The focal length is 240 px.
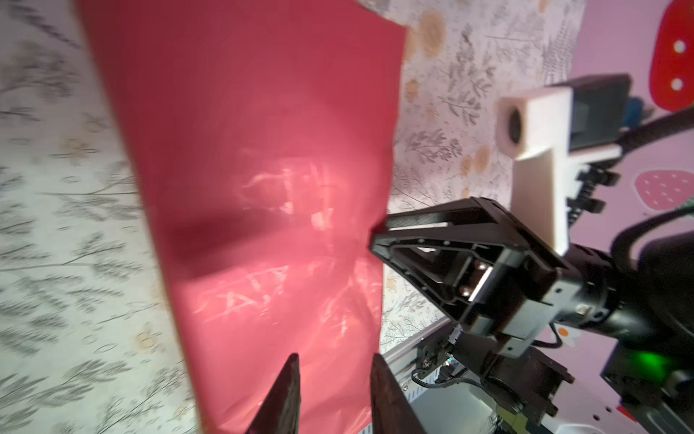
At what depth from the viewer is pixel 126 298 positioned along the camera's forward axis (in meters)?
0.167

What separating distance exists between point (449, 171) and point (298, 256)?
0.261 m

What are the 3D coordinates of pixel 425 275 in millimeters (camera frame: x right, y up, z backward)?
(63, -31, -172)

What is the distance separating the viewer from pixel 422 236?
15.6 centimetres

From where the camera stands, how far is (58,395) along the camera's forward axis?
16.1 cm

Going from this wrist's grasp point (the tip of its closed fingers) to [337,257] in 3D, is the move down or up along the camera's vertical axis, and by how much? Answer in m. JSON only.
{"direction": "up", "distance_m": 0.032}

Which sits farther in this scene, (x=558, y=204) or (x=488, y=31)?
(x=488, y=31)

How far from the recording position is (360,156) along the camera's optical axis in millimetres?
151

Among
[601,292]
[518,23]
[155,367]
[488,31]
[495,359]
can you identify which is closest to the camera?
[601,292]

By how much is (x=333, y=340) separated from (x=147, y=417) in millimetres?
165

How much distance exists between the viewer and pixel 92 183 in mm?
143

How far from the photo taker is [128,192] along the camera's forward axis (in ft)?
0.502

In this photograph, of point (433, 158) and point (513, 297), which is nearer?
point (513, 297)

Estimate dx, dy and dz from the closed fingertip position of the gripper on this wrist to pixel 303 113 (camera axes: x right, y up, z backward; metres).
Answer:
(-0.016, 0.104, -0.026)

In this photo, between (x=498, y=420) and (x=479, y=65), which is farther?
(x=498, y=420)

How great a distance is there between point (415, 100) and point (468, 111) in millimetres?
101

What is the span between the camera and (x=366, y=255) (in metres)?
0.173

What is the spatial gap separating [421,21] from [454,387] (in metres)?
0.604

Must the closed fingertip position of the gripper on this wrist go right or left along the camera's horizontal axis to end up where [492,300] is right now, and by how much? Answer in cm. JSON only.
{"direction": "right", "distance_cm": 10.1}

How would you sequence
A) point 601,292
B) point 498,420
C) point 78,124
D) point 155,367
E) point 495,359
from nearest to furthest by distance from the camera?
point 78,124 < point 601,292 < point 155,367 < point 495,359 < point 498,420

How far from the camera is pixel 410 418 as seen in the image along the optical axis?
0.063 meters

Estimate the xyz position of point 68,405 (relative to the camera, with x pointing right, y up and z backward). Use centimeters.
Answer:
(-18.4, -11.4, -16.5)

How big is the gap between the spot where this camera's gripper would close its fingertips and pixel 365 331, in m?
0.109

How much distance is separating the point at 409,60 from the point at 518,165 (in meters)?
0.152

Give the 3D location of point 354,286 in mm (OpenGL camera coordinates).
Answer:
(13, -40, -177)

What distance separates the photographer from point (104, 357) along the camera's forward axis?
16.9 centimetres

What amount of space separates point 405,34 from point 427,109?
7.3cm
